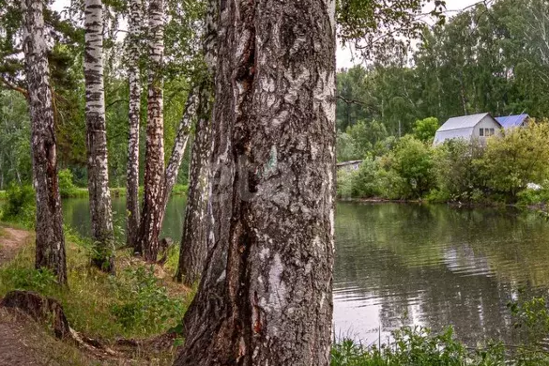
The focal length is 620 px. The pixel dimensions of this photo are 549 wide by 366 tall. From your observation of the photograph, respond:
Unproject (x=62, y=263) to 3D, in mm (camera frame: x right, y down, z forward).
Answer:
(-2519, 951, 7357)

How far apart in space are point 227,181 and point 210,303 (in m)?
0.64

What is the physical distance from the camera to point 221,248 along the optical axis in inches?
126

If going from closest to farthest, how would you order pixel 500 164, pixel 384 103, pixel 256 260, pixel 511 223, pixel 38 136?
pixel 256 260 → pixel 38 136 → pixel 511 223 → pixel 500 164 → pixel 384 103

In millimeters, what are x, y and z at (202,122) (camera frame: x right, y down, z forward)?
(-786, -659, 6703)

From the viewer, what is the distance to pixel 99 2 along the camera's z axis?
8.26 m

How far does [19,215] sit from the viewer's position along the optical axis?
20.7 m

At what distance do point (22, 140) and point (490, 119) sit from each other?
39976 mm

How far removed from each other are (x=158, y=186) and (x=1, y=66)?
8140 mm

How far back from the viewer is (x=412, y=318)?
1165 cm

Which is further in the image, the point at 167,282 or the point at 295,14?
the point at 167,282

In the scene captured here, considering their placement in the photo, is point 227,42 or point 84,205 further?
point 84,205

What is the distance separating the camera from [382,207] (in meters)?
41.8

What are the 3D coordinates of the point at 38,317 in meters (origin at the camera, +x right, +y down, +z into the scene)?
(-2.07, 1.18, 5.43)

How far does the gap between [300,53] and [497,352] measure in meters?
5.29

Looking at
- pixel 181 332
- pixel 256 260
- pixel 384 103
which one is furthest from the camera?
pixel 384 103

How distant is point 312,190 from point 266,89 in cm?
54

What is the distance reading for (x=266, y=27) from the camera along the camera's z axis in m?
3.04

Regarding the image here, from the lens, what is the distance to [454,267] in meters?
17.2

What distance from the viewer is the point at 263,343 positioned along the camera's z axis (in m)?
2.98

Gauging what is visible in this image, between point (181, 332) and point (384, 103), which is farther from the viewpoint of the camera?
point (384, 103)

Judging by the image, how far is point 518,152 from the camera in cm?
3730

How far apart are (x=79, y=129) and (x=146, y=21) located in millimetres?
10202
